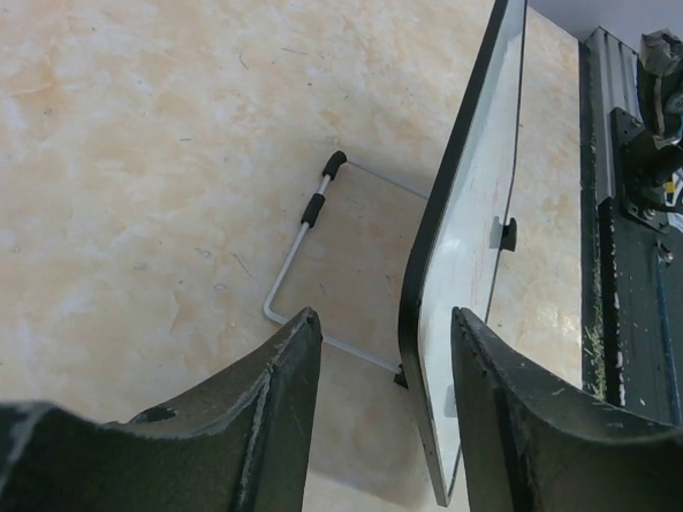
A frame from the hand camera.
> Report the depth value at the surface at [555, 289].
Around 16.9 in.
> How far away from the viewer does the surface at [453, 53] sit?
Around 21.8 in.
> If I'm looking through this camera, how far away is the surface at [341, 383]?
Around 12.3 in.
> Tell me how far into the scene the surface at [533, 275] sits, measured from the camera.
Around 16.8 in.
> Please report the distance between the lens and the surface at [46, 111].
Around 13.0 in.
